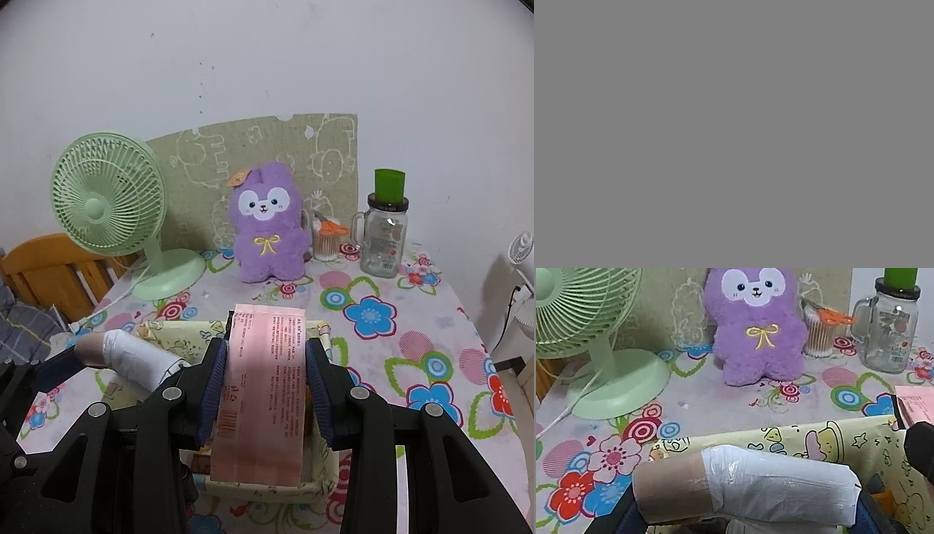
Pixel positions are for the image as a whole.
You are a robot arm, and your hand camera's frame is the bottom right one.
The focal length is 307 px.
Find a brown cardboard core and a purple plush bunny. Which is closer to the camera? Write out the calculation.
Brown cardboard core: pixel (743, 491), depth ~ 10.8 cm
Purple plush bunny: pixel (755, 315), depth ~ 40.5 cm
Compare the depths: 10.8 < 40.5
Closer to the camera: brown cardboard core
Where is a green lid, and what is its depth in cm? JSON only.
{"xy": [902, 272], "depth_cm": 36.7}
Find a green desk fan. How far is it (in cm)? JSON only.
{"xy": [559, 280], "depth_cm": 24.1}
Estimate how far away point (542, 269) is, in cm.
22.5
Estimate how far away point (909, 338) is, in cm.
41.6
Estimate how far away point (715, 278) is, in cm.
41.7
